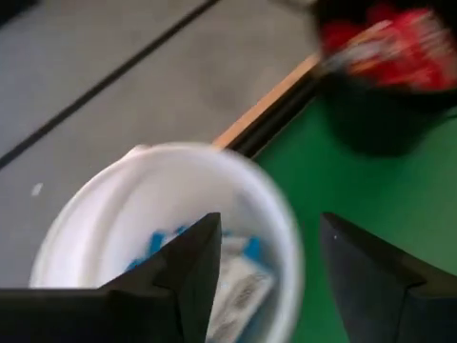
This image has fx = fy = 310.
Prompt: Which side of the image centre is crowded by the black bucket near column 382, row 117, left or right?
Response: Right.

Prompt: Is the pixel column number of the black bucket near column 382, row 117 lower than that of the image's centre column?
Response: No.

